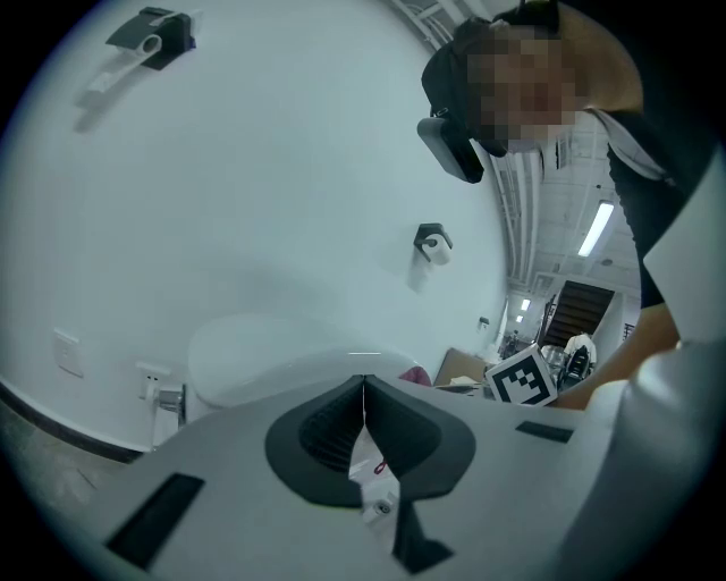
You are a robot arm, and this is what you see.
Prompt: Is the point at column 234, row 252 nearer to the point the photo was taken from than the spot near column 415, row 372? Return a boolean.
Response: false

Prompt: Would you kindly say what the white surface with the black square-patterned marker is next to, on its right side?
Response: The person's arm.

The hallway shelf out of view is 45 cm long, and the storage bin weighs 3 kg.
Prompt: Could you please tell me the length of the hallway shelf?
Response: It is 45 cm.

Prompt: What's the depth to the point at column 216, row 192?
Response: 25.1 cm

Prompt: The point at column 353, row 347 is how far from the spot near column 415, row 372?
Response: 34.7 cm

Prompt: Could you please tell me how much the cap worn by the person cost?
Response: Sorry, the photo can't show its price.

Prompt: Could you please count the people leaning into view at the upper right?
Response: There is one person there.

